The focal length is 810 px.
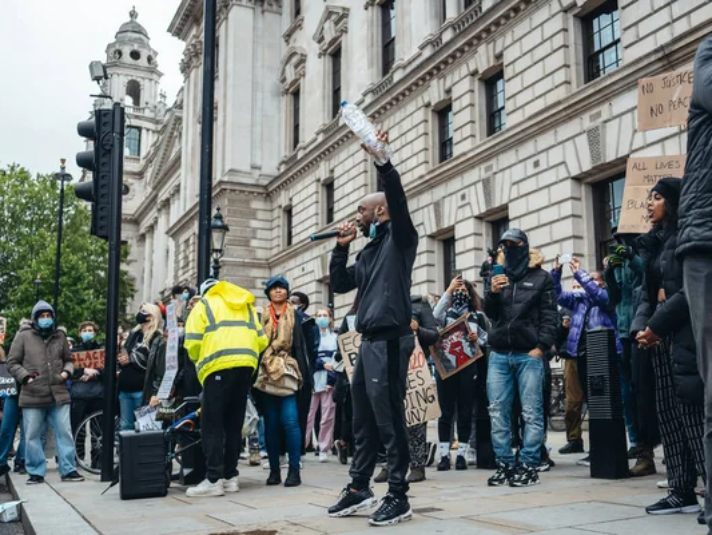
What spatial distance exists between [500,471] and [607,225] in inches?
452

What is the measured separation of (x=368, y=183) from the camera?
27.2 m

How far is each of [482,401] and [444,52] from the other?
52.1ft

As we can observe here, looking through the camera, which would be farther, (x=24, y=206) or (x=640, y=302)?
(x=24, y=206)

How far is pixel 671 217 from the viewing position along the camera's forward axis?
195 inches

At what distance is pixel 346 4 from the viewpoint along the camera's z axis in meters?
30.0

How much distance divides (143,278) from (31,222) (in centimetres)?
1802

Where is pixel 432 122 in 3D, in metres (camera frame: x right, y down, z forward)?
(2.23, -4.25, 23.70)

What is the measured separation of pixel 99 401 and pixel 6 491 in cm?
173

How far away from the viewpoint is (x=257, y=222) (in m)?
35.8

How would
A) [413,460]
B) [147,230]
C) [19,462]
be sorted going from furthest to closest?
1. [147,230]
2. [19,462]
3. [413,460]

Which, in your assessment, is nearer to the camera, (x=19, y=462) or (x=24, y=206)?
(x=19, y=462)

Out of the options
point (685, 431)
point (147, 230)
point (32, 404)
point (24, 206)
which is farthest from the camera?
point (147, 230)

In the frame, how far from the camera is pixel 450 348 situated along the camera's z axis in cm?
835

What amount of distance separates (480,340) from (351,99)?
831 inches

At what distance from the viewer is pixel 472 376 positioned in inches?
332

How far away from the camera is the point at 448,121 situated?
76.6ft

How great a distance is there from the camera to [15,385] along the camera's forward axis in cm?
1001

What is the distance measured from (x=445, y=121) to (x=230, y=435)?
17.7m

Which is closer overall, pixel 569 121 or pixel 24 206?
pixel 569 121

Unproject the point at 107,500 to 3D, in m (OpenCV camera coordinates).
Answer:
(-2.10, 1.97, 6.89)

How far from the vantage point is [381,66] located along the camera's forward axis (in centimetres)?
2738

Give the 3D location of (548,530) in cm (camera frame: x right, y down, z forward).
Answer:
(106, 144, 443)
